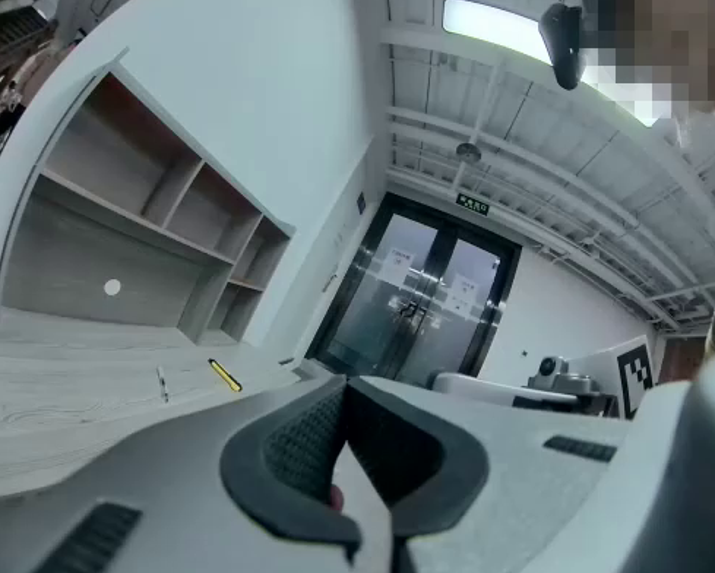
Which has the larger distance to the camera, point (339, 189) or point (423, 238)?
Point (423, 238) is further.
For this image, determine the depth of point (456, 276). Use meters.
I'd estimate 2.57 m.
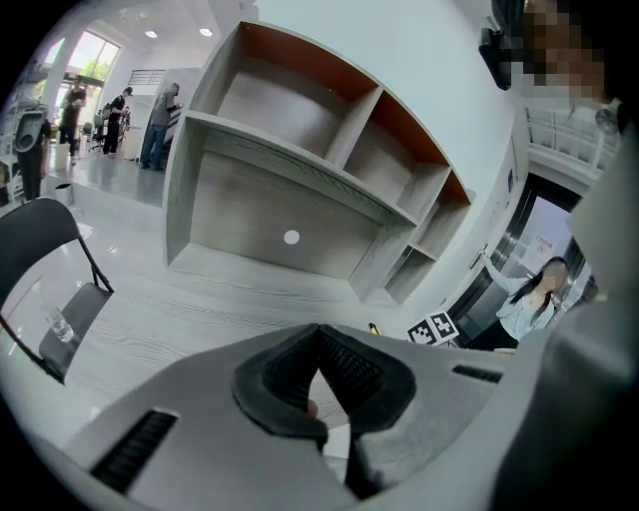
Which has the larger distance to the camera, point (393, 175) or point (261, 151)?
Point (393, 175) is further.
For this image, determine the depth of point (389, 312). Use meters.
I'd estimate 0.56 m.
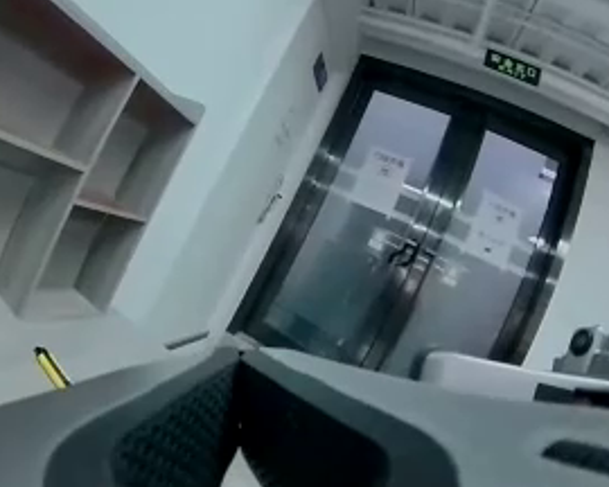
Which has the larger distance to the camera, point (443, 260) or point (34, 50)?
Point (443, 260) is further.
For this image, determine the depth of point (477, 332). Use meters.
I'd estimate 2.29 m.
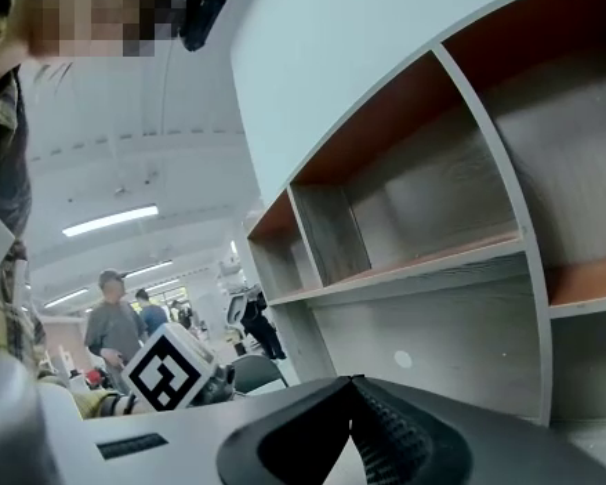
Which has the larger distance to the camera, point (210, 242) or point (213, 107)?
Point (210, 242) is further.
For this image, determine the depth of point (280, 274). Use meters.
I'd estimate 0.67 m.
